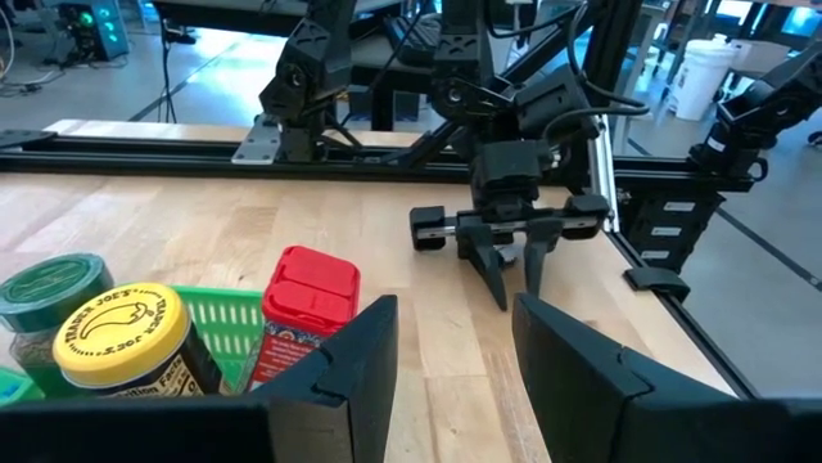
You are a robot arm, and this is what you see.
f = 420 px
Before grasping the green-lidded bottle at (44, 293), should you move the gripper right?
Nope.

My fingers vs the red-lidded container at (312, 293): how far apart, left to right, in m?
From here, 0.062 m to the left.

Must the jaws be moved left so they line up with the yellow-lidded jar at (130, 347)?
Yep.

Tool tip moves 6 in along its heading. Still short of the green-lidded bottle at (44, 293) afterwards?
Nope.

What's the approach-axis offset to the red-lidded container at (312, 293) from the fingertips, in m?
0.093 m forward.

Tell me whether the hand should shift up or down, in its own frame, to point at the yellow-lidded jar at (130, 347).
Shift down.

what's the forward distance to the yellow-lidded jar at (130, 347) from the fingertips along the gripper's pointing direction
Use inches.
Looks like 1.7 in.

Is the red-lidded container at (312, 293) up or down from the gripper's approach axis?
Shift down.

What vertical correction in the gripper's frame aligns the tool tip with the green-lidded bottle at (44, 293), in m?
Move 0.033 m down.

